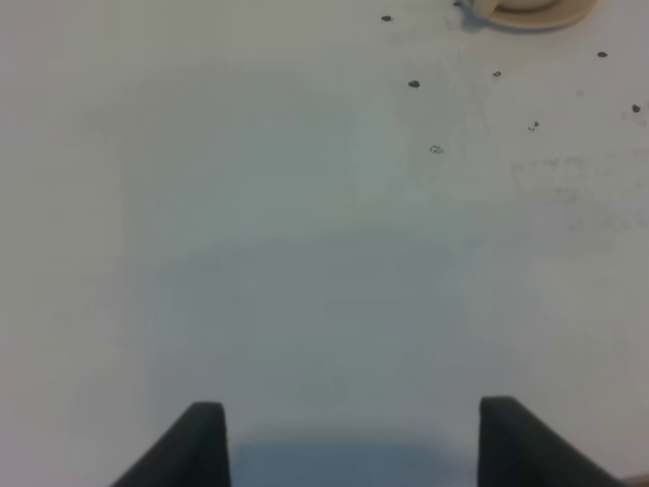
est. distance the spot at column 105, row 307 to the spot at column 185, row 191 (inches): 3.6
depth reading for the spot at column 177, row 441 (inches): 4.0
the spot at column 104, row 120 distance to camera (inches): 18.0
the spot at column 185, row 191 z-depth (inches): 16.6
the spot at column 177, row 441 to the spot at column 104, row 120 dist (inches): 15.5
